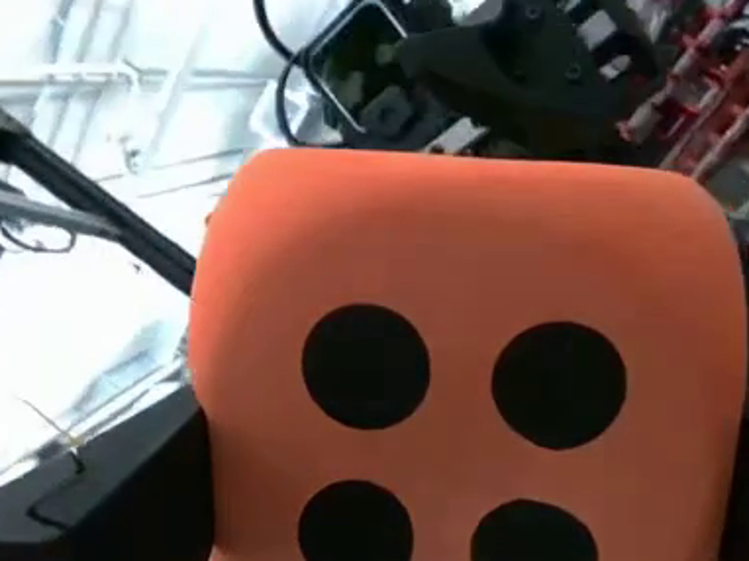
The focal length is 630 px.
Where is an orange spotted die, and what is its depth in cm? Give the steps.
Location: (469, 328)
Endpoints: (199, 392), (742, 392)
Span in the image = 742 − 199 = 543 px
Actual span ≈ 6.9 cm
Depth = focal length × actual span / span in the image = 630 × 6.9 / 543 = 8.0 cm
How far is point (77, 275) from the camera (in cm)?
338.3
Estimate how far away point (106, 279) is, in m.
3.653
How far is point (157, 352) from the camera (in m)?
4.327
